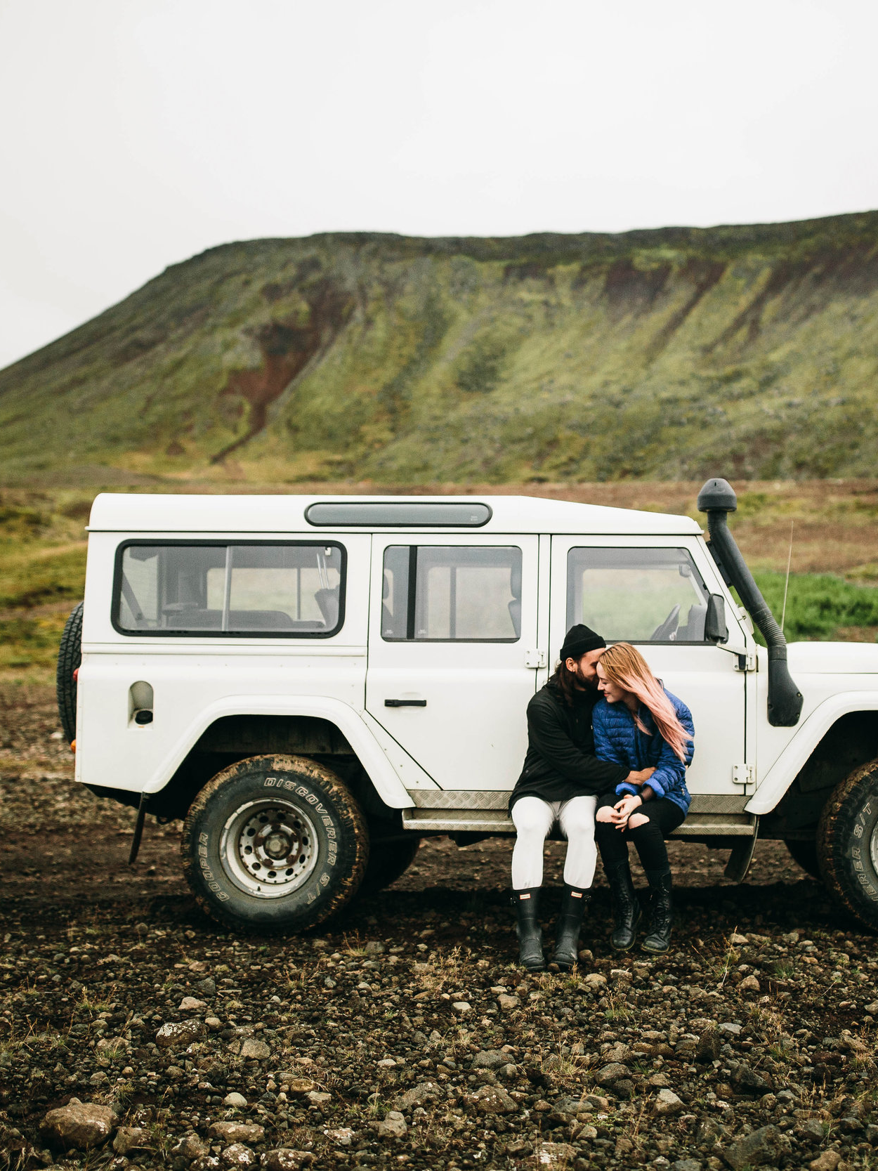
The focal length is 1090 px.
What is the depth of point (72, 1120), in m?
3.934
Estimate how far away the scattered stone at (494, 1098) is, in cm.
426.6
